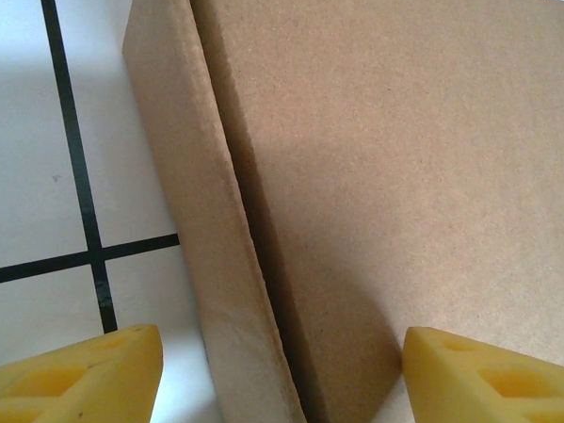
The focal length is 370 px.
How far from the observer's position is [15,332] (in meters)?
0.10

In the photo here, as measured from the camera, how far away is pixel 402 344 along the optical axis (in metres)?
0.10

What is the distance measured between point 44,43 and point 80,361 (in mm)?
95

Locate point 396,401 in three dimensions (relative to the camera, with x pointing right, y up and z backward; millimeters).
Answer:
(29, -47, -92)

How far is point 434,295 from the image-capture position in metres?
0.11

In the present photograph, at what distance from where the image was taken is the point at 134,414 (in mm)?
79

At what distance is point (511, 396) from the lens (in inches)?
2.87

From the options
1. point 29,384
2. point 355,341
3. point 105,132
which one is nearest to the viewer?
point 29,384

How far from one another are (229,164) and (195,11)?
0.04m

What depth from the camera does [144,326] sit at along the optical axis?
3.47 inches

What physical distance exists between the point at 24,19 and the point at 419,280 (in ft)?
0.45

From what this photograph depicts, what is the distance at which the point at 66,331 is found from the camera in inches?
4.11

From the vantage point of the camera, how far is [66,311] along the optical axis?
0.10m

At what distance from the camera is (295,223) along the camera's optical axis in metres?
0.09

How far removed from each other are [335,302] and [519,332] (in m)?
0.08

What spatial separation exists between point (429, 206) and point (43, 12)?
132mm

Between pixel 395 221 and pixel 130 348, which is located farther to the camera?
pixel 395 221

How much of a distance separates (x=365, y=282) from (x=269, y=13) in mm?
71

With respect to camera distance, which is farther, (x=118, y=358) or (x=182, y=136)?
(x=182, y=136)

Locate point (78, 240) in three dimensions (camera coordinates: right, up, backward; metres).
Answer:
(-0.060, -0.009, -0.109)

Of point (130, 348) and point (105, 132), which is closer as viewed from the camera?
point (130, 348)

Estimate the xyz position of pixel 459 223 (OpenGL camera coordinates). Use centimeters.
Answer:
(5.6, -0.4, -11.7)

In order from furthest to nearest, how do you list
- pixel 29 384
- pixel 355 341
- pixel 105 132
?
pixel 105 132 → pixel 355 341 → pixel 29 384
